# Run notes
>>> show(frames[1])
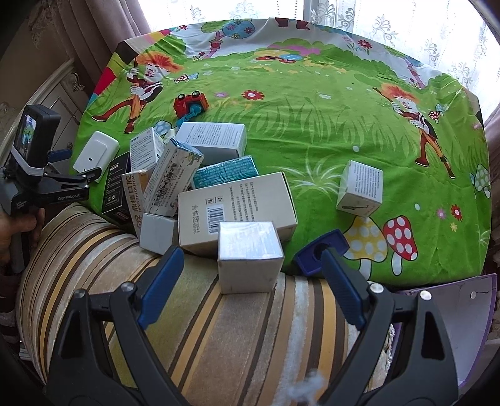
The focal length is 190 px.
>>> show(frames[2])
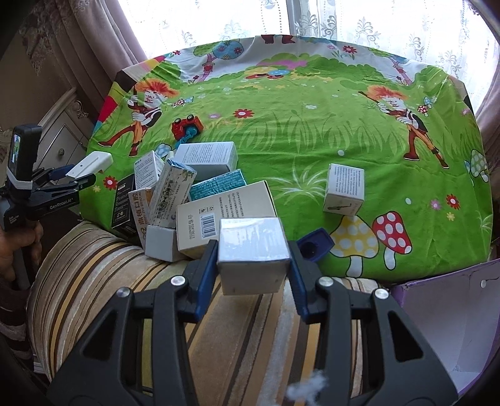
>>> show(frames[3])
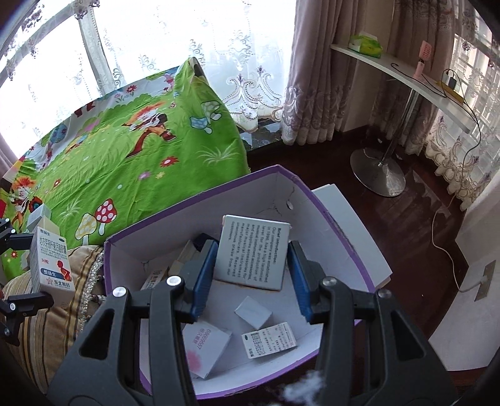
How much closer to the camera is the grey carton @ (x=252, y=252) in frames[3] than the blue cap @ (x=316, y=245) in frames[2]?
67 mm
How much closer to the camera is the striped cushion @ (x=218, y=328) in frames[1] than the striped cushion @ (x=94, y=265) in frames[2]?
50 mm
